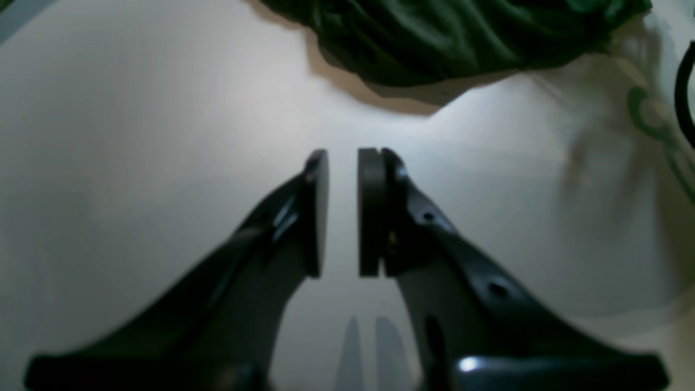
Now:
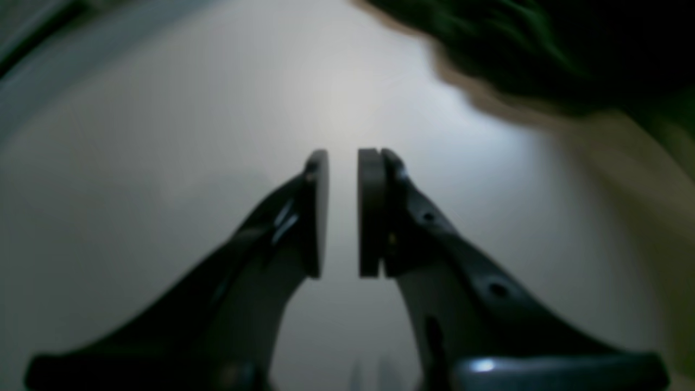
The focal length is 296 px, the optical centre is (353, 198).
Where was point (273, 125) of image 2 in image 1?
[103, 123]
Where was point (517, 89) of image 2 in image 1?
[384, 80]
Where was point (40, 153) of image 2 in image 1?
out of view
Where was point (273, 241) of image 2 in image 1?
on the gripper
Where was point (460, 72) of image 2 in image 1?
[327, 62]
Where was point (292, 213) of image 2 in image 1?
on the gripper
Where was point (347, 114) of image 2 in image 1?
[197, 108]
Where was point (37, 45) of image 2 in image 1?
out of view
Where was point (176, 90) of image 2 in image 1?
out of view
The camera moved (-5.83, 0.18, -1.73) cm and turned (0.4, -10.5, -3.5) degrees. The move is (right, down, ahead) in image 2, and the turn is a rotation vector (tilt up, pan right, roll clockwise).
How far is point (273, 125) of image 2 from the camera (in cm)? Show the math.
Same point in image 1: (103, 123)
Lens distortion: small
Corrected for the turn = (103, 123) rotated by (-0.4, 10.5, 3.5) degrees = (189, 122)
Shift in x = 189 - 273 = -84 px
Pixels from centre = 189 - 353 = -164 px
Depth = (focal length × move right - pixels from centre × move ahead) / shift = (296 × (-5.83) - (-164) × (-1.73)) / (-84) = (-1725.68 - 283.72) / (-84) = -2009.4 / (-84) = 23.9 cm
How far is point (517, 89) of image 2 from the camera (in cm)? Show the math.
Same point in image 1: (384, 80)
Lens distortion: small
Corrected for the turn = (384, 80) rotated by (-0.4, 10.5, 3.5) degrees = (448, 82)
Shift in x = 448 - 517 = -69 px
Pixels from centre = 448 - 353 = 95 px
Depth = (focal length × move right - pixels from centre × move ahead) / shift = (296 × (-5.83) - 95 × (-1.73)) / (-69) = (-1725.68 - (-164.35)) / (-69) = -1561.33 / (-69) = 22.6 cm
